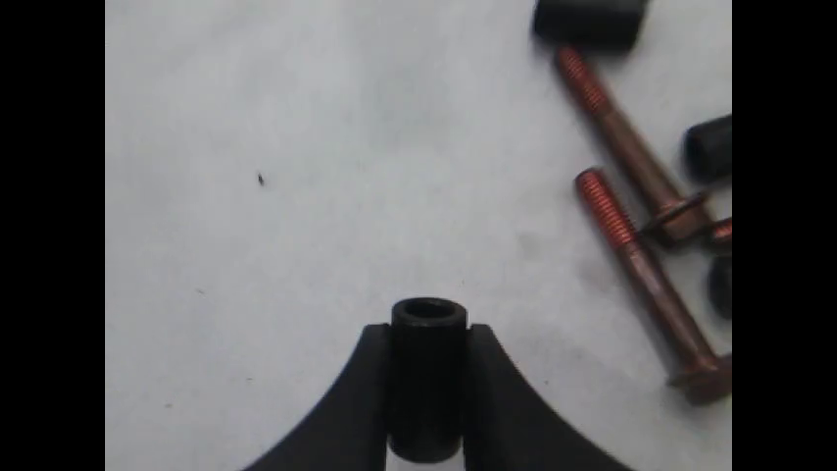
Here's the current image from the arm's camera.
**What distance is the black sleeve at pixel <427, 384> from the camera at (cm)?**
10.5

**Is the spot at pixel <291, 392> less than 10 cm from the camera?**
nope

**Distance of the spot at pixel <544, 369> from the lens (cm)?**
18.5

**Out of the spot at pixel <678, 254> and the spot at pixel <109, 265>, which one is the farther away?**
spot at pixel <109, 265>

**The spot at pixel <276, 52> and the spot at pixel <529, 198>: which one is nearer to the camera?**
spot at pixel <529, 198>

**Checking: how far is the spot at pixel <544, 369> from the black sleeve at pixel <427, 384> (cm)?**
9.5

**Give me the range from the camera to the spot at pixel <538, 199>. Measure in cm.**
20.1

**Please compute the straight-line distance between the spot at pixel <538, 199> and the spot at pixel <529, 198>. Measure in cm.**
0.4

